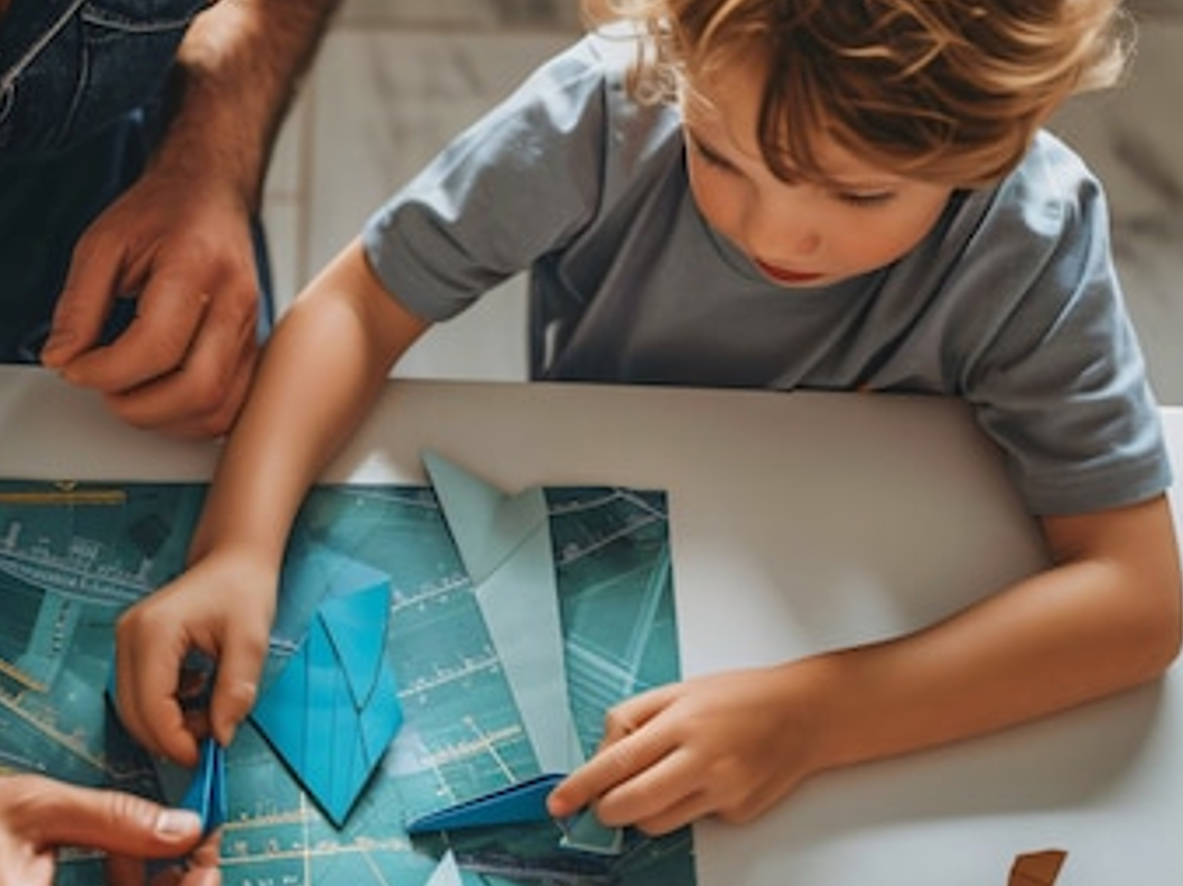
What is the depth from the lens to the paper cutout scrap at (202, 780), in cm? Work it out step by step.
Opposite edges: (207, 739), (204, 832)
Actual size parallel to the image plane: about 4.2 cm
Size in the image = sqrt((207 - 204)^2 + (832 - 739)^2) = 93 px
Focal length: about 1870 px
Distance = focal length * actual size / size in the image = 1870 * 4.2 / 93 = 84.5 cm
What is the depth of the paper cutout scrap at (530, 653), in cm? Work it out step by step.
Opposite edges: (432, 451), (420, 833)
Actual size parallel to the image plane: about 18.7 cm
Size in the image = sqrt((432 - 420)^2 + (833 - 451)^2) = 382 px
Distance = focal length * actual size / size in the image = 1870 * 18.7 / 382 = 91.5 cm
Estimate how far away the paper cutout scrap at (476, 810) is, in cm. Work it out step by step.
Opposite edges: (406, 830), (564, 776)
Actual size parallel to the image plane: about 7.6 cm
Size in the image = sqrt((564 - 406)^2 + (830 - 776)^2) = 167 px
Distance = focal length * actual size / size in the image = 1870 * 7.6 / 167 = 85.1 cm
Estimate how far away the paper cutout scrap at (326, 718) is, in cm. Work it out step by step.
Opposite edges: (389, 582), (283, 764)
Actual size parallel to the image plane: about 10.0 cm
Size in the image = sqrt((389 - 283)^2 + (764 - 582)^2) = 211 px
Distance = focal length * actual size / size in the image = 1870 * 10.0 / 211 = 88.6 cm
